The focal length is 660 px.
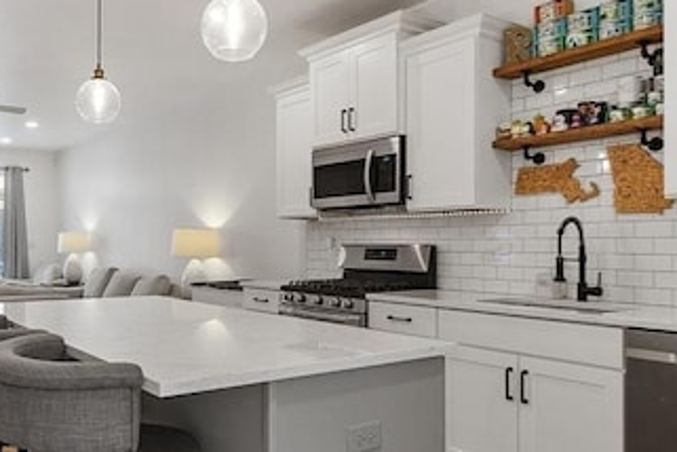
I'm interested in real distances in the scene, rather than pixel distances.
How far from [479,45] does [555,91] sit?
0.44 meters

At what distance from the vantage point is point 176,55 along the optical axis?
205 inches

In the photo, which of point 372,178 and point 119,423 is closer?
point 119,423

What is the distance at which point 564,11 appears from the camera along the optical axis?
11.7 feet

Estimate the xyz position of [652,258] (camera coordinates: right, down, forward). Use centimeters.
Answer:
(137, 16, 329)

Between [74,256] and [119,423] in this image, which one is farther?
[74,256]

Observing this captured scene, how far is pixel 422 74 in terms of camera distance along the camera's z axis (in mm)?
3856

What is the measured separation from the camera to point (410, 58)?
3.92m

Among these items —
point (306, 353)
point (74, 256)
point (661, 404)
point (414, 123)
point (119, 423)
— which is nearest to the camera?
point (119, 423)

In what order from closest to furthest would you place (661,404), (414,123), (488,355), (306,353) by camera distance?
1. (306,353)
2. (661,404)
3. (488,355)
4. (414,123)

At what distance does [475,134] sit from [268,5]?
1.57 m

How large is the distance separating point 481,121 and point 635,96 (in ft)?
2.28

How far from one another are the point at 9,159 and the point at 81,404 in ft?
31.2

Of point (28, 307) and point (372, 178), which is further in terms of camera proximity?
point (372, 178)

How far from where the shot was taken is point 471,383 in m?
3.26

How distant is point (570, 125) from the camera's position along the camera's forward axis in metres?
3.47

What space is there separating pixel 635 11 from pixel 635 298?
1.27 meters

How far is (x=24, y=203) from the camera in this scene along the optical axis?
9.54 metres

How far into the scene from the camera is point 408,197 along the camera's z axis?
394 centimetres

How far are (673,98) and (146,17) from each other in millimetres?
3062

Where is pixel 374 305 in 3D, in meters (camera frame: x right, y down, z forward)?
(0.17, 0.43, 3.67)

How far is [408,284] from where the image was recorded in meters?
4.22

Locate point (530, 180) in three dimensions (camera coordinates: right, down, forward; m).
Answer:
(0.97, -0.23, 3.75)
